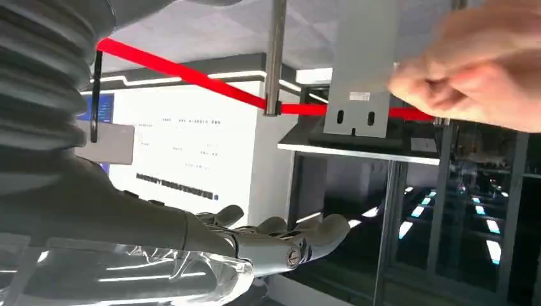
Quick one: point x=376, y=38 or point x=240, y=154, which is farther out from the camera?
Point x=240, y=154
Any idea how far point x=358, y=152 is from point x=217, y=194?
267 cm
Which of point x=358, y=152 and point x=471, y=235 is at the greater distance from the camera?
Point x=471, y=235
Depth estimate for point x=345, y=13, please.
96 cm
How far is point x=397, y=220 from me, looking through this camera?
320 cm
